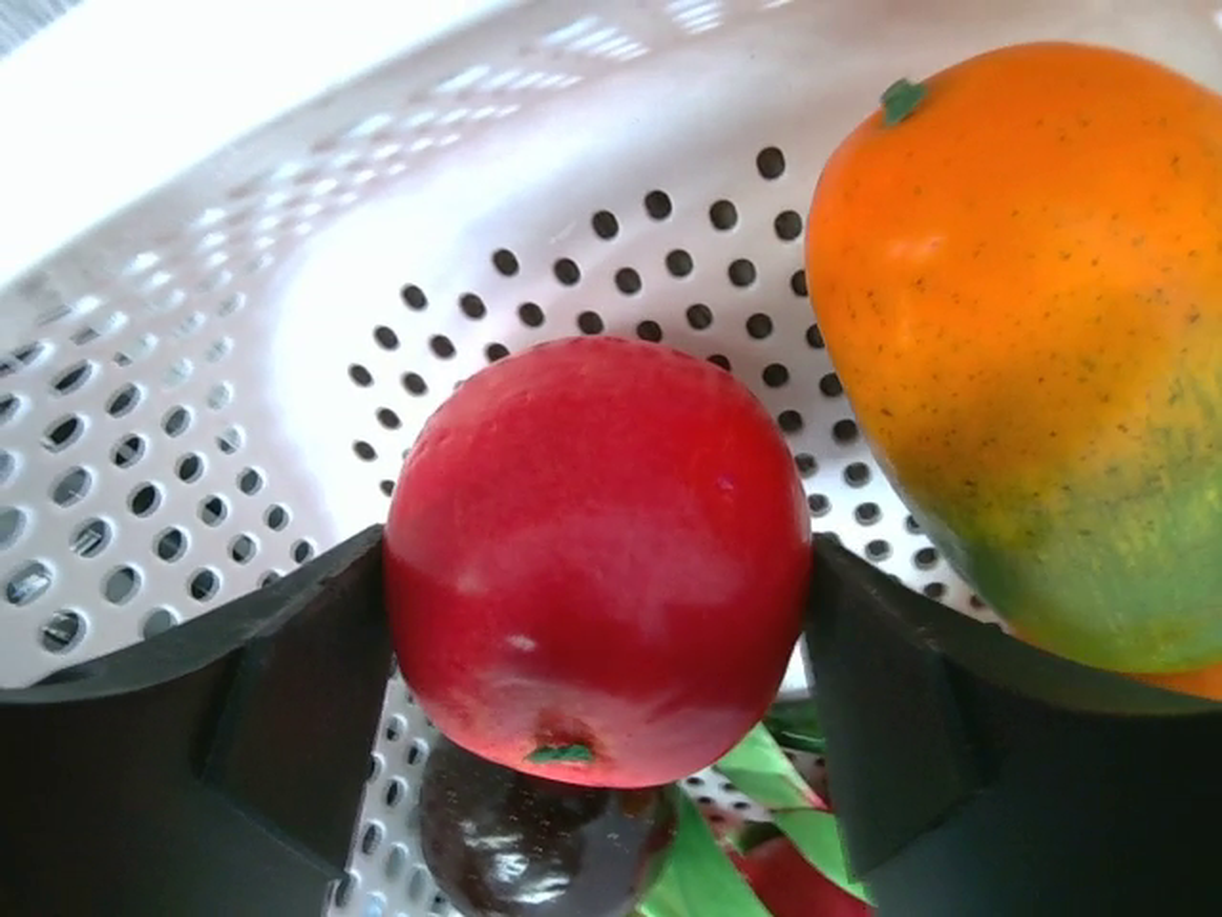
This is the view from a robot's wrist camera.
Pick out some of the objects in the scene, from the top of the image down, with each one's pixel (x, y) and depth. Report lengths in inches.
1. white perforated plastic basket: [249, 249]; 4.8 in
2. orange green toy mango: [1014, 262]; 3.5 in

